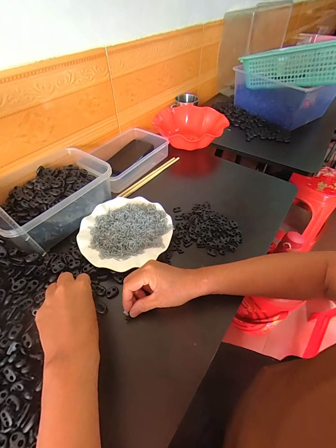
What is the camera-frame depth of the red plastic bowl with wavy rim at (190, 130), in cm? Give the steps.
Edges: (159, 133), (227, 119)
Actual size across the view ≈ 22.5 cm
Size in pixels = √((227 - 159)² + (133 - 119)²) = 69 px
Focal length ≈ 220 px
Distance = focal length · actual size / size in pixels = 220 · 22.5 / 69 = 71.7 cm
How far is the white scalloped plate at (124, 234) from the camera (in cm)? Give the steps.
Edges: (76, 236), (172, 235)
Actual size across the view ≈ 19.5 cm
Size in pixels = √((172 - 76)² + (236 - 235)²) = 96 px
Distance = focal length · actual size / size in pixels = 220 · 19.5 / 96 = 44.7 cm
